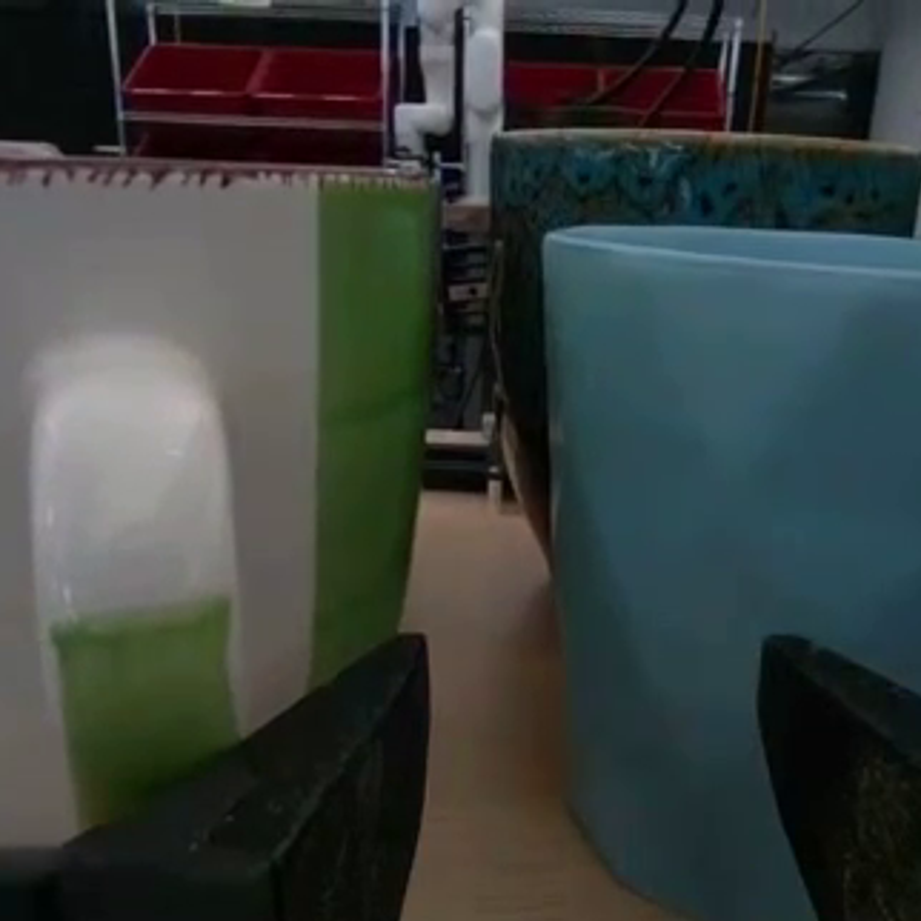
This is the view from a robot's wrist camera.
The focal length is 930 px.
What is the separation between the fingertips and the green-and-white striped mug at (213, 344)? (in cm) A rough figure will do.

6 centimetres.

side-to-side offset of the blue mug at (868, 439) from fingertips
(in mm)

27 millimetres right.

